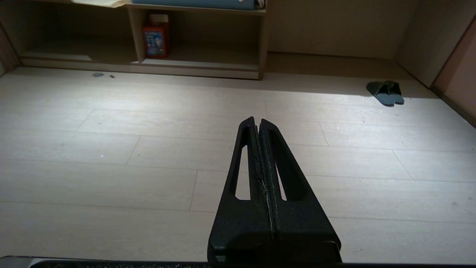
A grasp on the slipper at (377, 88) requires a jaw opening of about 12 cm.
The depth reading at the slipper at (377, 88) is 156 cm.
